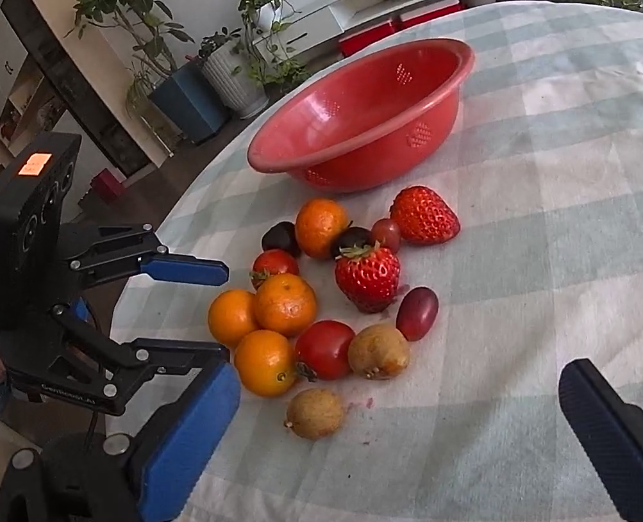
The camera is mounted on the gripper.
### What depth would a depth sensor at the camera report for the surface at column 463, row 481, in cm? Number only.
13.8

### What depth would a depth sensor at the camera report for the surface at column 435, row 364, in cm? Number only.
18.4

### What depth would a depth sensor at the camera report for the surface at column 211, row 43, in cm? Number only.
261.8

### What depth would a depth sensor at the camera report for the surface at column 413, row 175, in cm? Number only.
29.1

### What depth would a depth sensor at the camera report for the surface at column 322, row 284, in cm? Number only.
26.7

### What depth would a depth sensor at the camera report for the surface at column 211, row 184, in cm? Number only.
52.4

### Depth reading at the surface at column 273, row 318, in cm? Number only.
22.9

